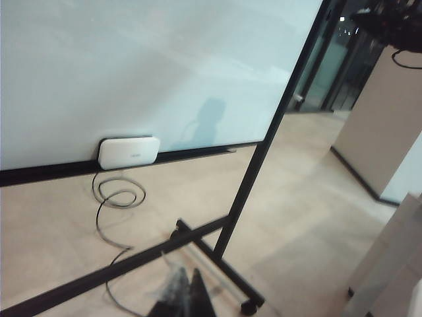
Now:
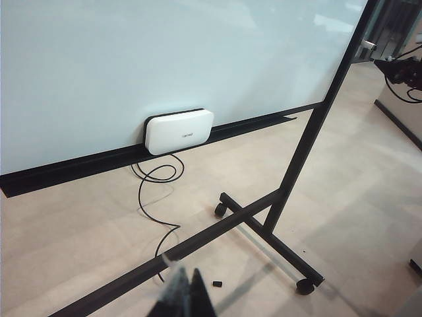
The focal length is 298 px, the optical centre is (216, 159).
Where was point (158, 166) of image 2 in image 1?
[118, 191]
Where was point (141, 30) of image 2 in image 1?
[101, 73]
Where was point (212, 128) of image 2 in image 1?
[159, 153]
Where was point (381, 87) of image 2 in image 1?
[336, 135]
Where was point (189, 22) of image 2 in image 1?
[140, 69]
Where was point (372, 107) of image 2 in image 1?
[327, 152]
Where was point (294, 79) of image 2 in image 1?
[234, 119]
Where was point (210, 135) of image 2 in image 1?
[156, 158]
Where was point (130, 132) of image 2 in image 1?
[86, 149]
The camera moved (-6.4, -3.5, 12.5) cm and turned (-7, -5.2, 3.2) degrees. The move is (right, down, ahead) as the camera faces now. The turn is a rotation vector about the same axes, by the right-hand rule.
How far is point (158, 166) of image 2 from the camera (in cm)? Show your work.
Same point in image 1: (118, 191)
Lens distortion: small
Without the rotation = (118, 191) rotated by (7, 5.2, -3.2) degrees = (149, 159)
Parallax in x = 149 − 158 = -9 px, too small to triangulate
Depth ≈ 158.7 cm
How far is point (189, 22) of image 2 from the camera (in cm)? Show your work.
Same point in image 1: (140, 69)
Lens distortion: small
Without the rotation = (140, 69) rotated by (7, 5.2, -3.2) degrees = (160, 34)
Parallax in x = 160 − 189 = -29 px
Pixels from centre = 160 − 216 = -56 px
Depth = (focal length × move right − pixels from centre × move ahead) / parallax = (298 × (-6.4) − (-56) × 12.5) / (-29) = (-1907.2 − (-700)) / (-29) = -1207.2 / (-29) = 41.6 cm
